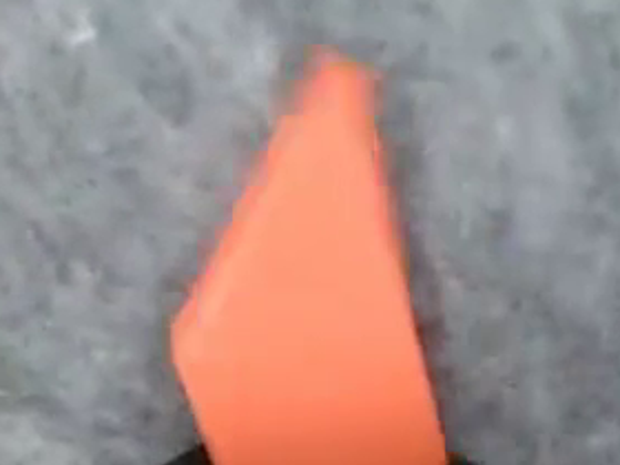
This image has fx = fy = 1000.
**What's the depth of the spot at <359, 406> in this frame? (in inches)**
4.3

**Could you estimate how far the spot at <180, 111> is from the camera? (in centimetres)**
10.8

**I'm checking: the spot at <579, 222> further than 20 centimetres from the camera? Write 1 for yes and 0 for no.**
0

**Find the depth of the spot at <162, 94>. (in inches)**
4.2

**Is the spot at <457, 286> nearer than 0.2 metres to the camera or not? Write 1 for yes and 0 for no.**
1

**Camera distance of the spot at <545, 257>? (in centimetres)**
11.5

